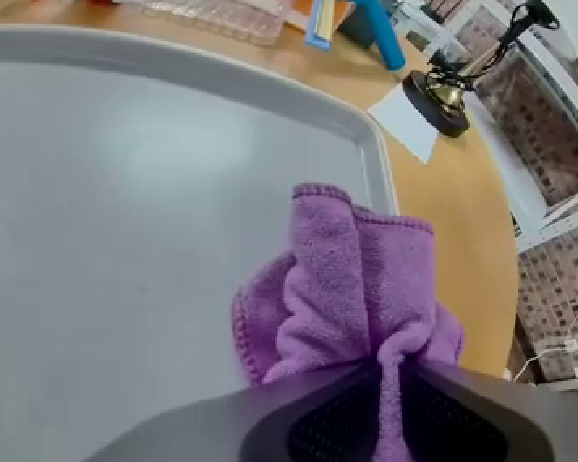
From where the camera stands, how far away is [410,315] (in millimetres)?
96

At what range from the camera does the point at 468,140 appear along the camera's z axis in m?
0.318

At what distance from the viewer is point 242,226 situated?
0.120 m

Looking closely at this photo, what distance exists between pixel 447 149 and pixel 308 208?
0.268 meters

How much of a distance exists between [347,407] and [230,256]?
0.076 meters

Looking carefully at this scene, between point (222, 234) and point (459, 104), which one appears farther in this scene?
point (459, 104)

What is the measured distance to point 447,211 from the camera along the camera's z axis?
0.205m

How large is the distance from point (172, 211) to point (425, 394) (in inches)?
5.01

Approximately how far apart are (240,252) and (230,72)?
114mm

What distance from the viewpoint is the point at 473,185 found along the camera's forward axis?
0.253 meters

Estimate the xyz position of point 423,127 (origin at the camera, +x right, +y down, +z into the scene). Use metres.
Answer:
(0.163, -0.139, 0.268)

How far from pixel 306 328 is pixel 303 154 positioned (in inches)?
4.00

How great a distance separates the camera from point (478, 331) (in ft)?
0.489

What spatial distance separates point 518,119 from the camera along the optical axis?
91.9 centimetres

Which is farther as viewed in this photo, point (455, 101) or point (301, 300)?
point (455, 101)

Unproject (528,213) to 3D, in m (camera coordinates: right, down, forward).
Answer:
(0.928, -0.087, 0.657)

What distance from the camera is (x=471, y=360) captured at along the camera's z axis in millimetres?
134

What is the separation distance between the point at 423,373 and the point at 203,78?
0.196m

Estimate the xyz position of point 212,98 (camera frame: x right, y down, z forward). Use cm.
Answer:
(-5.1, -8.1, 15.1)

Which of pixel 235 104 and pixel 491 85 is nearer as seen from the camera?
pixel 235 104

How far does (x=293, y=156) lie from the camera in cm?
14.9

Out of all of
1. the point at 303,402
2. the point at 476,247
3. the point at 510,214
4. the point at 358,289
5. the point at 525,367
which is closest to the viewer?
the point at 303,402

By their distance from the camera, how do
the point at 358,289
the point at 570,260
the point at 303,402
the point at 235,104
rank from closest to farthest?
the point at 303,402
the point at 358,289
the point at 235,104
the point at 570,260
